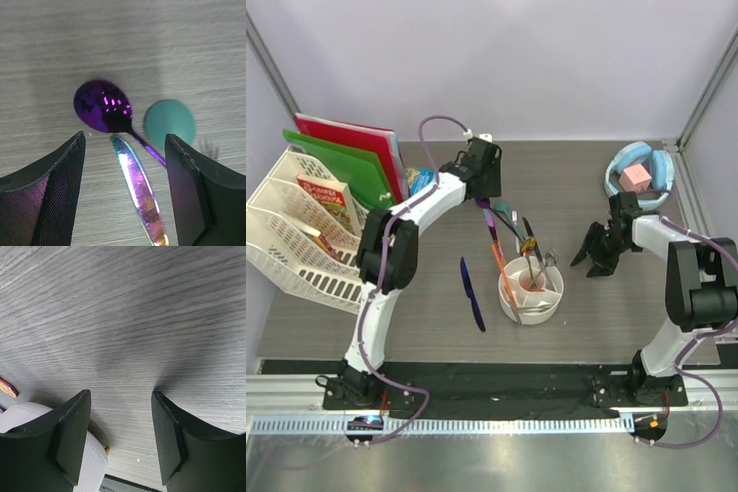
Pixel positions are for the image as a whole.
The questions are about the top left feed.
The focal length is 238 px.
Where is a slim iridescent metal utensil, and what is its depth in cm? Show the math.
Position in the image: (141, 187)
Endpoints: (132, 197), (151, 189)
Apparent span = √((151 − 132)² + (197 − 189)²) = 21 px
Actual span ≈ 1.9 cm
Distance from the camera = focal length × actual span ÷ apparent span = 238 × 1.9 ÷ 21 = 21.5 cm
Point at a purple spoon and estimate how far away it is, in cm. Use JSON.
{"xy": [102, 106], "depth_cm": 18.4}
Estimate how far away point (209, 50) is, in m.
0.206
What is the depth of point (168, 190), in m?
0.218
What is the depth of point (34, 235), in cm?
6.6
